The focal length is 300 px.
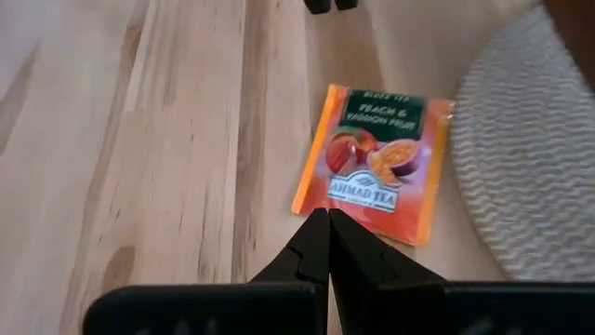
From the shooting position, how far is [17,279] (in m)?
0.17

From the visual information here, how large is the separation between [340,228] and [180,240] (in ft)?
0.36

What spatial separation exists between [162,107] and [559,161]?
0.22 metres

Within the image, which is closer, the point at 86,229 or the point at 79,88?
the point at 86,229

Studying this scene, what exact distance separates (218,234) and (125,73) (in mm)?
155

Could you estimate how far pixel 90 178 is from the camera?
191 mm

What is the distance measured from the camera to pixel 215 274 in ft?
0.49

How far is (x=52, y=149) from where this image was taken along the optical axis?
0.21 metres

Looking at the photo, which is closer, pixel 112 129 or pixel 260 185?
pixel 260 185

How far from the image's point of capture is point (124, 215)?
0.573 feet

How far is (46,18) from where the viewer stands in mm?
280

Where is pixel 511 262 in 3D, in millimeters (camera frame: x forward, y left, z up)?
(120, -84, -38)

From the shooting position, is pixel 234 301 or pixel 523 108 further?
pixel 523 108

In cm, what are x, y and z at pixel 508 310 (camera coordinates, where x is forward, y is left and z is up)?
(3.5, -2.4, -1.7)

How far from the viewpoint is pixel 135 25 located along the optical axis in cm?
24.6

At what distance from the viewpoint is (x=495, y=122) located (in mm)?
144

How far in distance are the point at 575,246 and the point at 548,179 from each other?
0.03 meters
